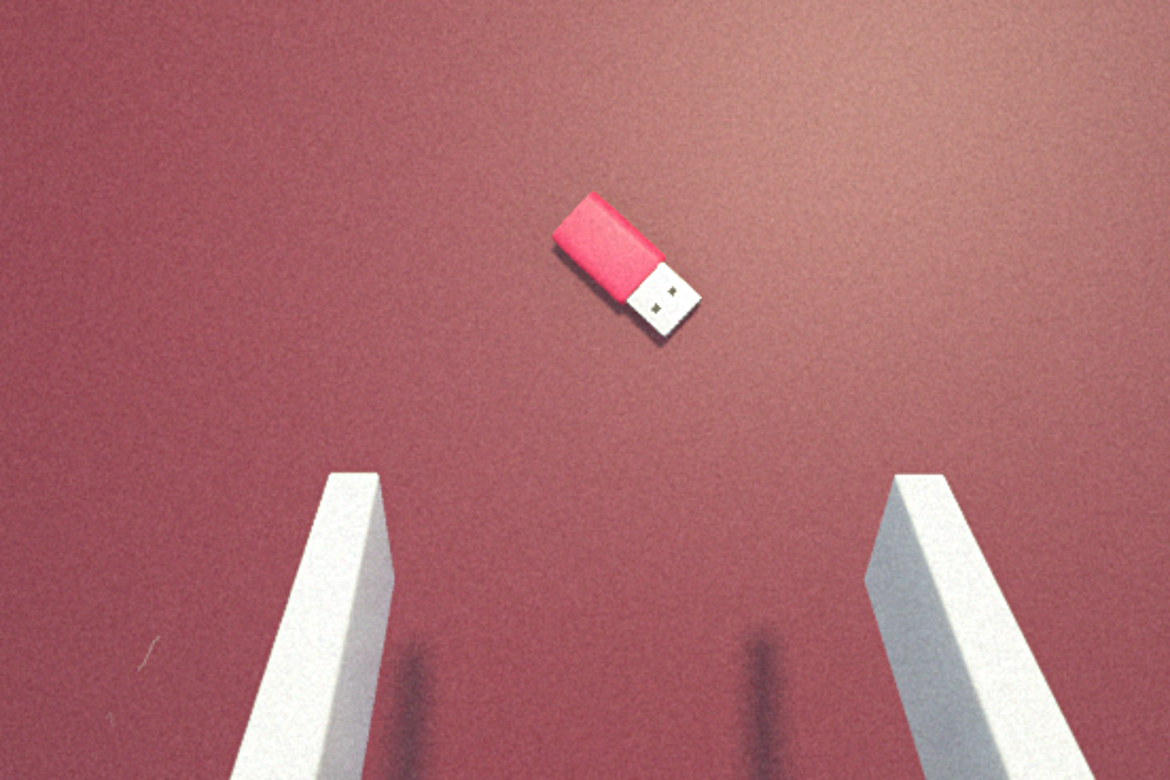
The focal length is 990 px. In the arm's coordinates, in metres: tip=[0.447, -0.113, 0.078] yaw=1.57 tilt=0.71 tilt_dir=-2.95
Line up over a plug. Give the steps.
Plug: pixel (626, 263)
Spot straight below the gripper: (670, 479)
Offset right in the image ~ -0.009 m
Offset up in the image ~ 0.048 m
Image right, in the arm's axes = (cos(yaw), sin(yaw)) = (cos(1.57), sin(1.57)) = (0.001, 1.000)
Image up, in the arm's axes = (-sin(yaw), cos(yaw)) = (-1.000, 0.001)
Move = offset right * image right + offset up * image up = -0.009 * (0.001, 1.000) + 0.048 * (-1.000, 0.001) = (-0.048, -0.009) m
Goal = tip + move = (0.447, -0.113) + (-0.048, -0.009) = (0.399, -0.122) m
Distance to move = sqrt((-0.048)**2 + (-0.009)**2) = 0.049 m
Already lined up (within 0.02 m)? 0.049 >= 0.02, so no
